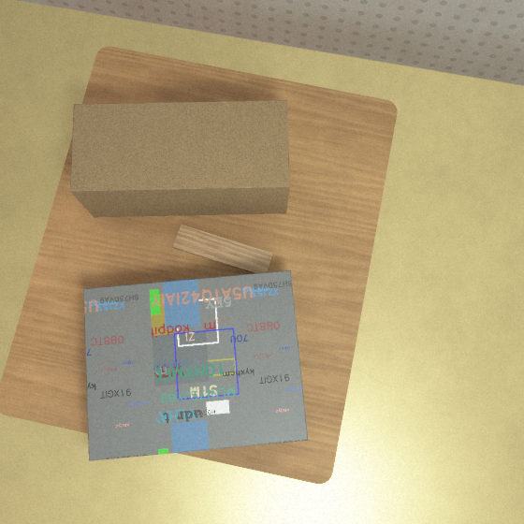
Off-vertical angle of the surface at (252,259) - 90°
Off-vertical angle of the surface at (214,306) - 90°
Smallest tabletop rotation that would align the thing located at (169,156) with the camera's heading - 88°
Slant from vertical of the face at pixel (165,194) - 0°
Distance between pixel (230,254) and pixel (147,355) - 5 in
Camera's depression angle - 78°
